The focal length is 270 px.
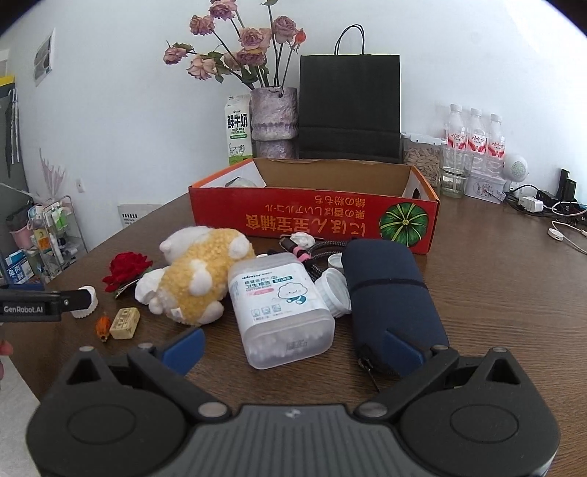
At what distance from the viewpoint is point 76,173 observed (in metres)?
1.179

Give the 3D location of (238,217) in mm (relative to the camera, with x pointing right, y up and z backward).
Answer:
(-75, 64, -362)

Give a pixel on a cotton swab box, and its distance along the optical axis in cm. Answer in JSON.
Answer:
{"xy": [282, 308], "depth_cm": 18.3}

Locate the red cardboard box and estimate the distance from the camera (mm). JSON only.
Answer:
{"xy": [315, 220], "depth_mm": 335}

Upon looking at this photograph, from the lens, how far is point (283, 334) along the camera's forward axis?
17.4cm

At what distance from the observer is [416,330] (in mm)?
174

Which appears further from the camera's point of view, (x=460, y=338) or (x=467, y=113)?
(x=467, y=113)

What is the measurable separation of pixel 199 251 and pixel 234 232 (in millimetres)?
40

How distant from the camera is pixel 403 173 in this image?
0.478 m

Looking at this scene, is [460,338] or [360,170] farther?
[360,170]

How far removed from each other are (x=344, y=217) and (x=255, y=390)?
0.736 ft

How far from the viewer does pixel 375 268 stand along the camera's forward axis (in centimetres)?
22.3

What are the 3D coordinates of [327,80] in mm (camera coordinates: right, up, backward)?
(83, 460, -566)

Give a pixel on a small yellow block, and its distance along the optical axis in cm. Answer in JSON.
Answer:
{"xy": [124, 323], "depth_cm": 21.2}

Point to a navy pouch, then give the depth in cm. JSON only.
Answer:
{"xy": [388, 300], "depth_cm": 19.4}

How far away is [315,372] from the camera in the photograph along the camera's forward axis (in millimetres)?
185

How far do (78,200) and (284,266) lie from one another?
1.767 metres

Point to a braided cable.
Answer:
(318,253)

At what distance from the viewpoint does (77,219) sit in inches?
54.04

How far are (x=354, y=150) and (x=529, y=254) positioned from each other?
471mm

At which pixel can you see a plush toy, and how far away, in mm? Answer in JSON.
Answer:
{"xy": [198, 278], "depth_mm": 212}

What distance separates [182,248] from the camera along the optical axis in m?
0.262

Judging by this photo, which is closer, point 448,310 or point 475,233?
point 448,310
